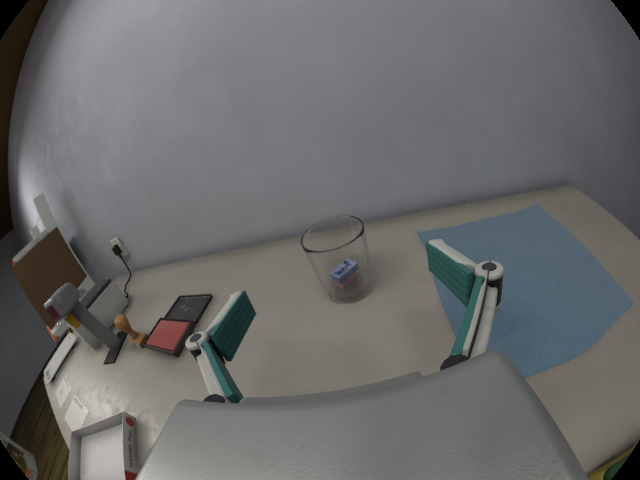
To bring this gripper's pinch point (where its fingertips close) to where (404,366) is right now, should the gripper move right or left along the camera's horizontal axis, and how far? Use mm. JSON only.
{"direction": "right", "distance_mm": 72}

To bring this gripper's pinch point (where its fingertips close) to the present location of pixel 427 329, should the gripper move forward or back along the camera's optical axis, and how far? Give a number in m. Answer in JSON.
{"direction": "forward", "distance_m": 0.049}

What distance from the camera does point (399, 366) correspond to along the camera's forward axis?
19.4cm

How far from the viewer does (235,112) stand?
0.361 m

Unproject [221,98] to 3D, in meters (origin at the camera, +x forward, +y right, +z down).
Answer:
(0.346, -0.187, -0.269)

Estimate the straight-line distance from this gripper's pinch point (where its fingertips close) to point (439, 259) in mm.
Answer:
77

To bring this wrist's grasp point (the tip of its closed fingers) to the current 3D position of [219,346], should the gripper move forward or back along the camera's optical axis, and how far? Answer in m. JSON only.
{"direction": "back", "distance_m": 0.048}

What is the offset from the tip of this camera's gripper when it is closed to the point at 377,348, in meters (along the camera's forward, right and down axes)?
(0.052, 0.050, 0.085)

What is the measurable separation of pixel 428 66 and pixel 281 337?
47.6cm

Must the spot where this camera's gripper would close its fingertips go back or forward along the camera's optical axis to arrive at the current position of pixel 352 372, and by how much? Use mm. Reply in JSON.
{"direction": "forward", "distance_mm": 37}

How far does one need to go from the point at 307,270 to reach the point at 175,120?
42.5 cm

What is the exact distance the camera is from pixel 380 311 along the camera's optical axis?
0.263 metres

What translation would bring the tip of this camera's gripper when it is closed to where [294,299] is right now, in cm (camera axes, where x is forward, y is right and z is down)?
(16.1, -5.0, 5.7)

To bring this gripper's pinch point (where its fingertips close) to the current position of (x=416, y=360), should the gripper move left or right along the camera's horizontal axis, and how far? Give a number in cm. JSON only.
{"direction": "right", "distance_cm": 8.5}

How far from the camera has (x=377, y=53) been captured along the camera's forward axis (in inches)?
10.83

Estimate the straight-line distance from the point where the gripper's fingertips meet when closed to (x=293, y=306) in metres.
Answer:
0.170

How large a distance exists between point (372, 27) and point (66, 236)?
168.6 cm

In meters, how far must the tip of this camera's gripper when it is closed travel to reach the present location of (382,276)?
0.164

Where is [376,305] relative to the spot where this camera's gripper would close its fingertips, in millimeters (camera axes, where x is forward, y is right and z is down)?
(104, 59, 51)

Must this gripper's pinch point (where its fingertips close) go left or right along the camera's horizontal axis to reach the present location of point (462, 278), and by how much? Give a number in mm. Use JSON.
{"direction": "right", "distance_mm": 67}
